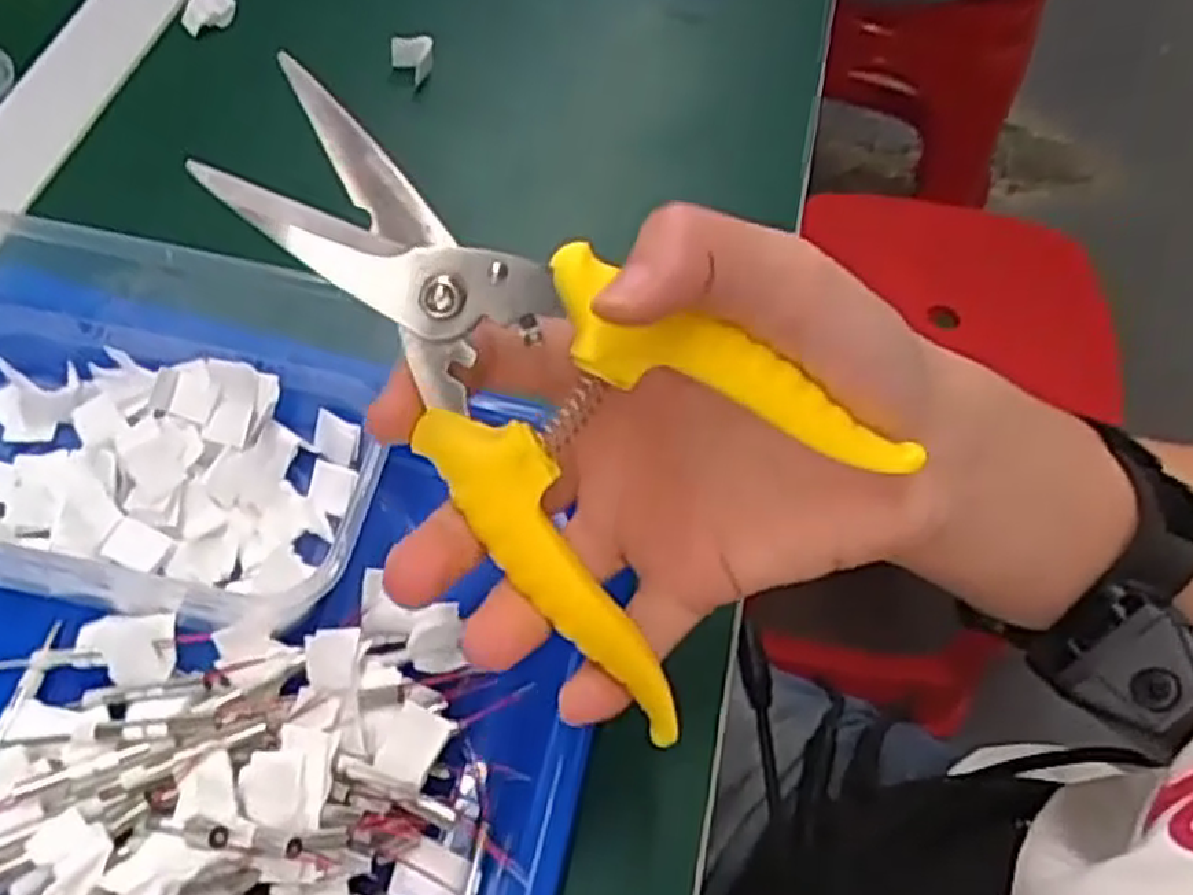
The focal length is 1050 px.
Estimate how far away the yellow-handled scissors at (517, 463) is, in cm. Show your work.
Edges: (279, 54), (674, 743)
True size parallel to the image plane: about 18.5 cm
Size in the image = sqrt((674 - 279)^2 + (743 - 54)^2) = 794 px
Distance from the camera = focal length * true size / size in the image = 1050 * 18.5 / 794 = 24.5 cm
